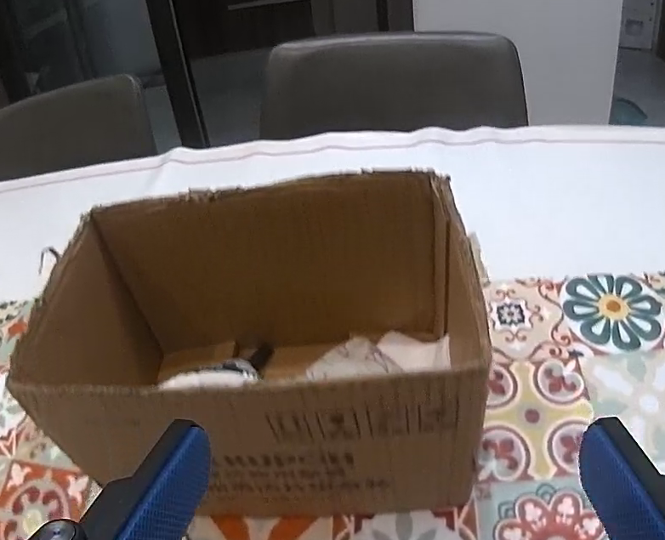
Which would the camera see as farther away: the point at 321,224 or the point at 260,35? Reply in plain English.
The point at 260,35, I'd say.
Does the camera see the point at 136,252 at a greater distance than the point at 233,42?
no
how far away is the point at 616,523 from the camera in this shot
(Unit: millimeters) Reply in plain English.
The camera is 83 mm from the point at 616,523.
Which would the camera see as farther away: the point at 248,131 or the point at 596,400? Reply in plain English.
The point at 248,131 is more distant.
